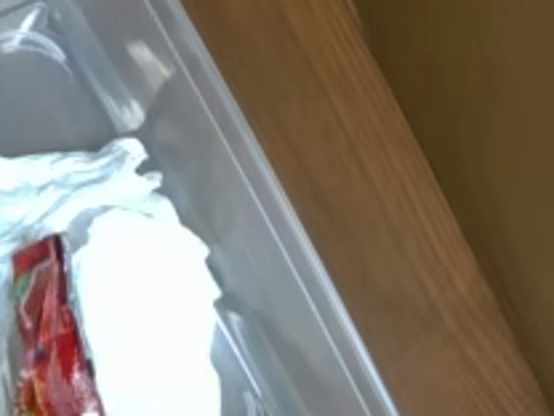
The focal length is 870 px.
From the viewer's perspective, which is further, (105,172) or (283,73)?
(283,73)

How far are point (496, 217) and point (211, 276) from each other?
0.212 metres

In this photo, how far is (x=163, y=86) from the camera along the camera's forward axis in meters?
0.444

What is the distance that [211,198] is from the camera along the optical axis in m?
0.464

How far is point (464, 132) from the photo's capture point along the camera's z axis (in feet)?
1.924

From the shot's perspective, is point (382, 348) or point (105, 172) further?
point (382, 348)

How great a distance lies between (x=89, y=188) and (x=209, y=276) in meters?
0.083

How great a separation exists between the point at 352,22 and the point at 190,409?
0.899ft

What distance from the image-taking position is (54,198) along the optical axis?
438mm

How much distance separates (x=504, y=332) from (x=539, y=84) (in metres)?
0.178

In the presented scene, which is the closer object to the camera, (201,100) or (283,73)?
(201,100)

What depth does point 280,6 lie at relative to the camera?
0.560 meters

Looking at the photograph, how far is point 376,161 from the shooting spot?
584 millimetres

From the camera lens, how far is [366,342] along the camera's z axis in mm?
562

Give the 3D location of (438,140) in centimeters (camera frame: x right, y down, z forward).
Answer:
(10.0, -4.4, 60.7)

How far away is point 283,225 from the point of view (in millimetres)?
425

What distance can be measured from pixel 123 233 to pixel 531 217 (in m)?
0.266

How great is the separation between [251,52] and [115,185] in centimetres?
14.4

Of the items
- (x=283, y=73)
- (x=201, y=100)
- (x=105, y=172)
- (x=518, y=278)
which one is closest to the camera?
(x=201, y=100)

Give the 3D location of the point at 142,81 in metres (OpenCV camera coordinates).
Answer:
(-0.073, -0.068, 0.462)

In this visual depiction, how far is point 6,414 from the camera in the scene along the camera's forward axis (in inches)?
15.46

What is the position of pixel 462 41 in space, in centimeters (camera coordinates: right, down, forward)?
(10.6, -9.9, 55.8)

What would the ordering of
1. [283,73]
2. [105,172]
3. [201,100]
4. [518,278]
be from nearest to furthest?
[201,100] → [105,172] → [283,73] → [518,278]
